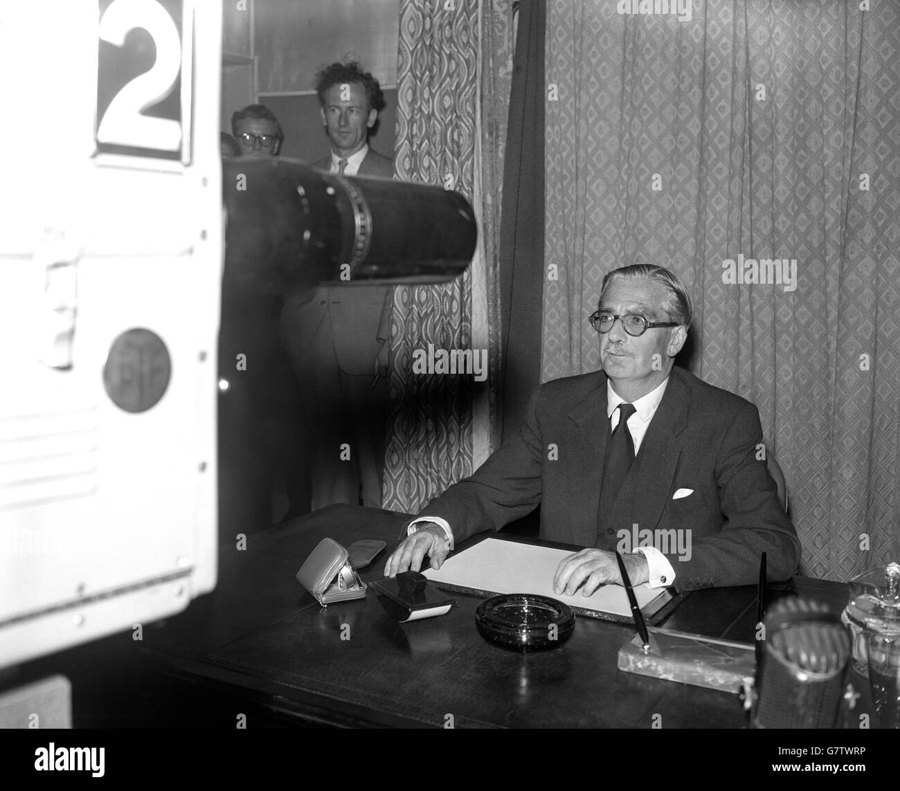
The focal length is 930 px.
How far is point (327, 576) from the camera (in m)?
1.71
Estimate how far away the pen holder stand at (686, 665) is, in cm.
138.4
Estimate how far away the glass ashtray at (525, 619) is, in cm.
151.5
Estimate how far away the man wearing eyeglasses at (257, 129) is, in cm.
376.8
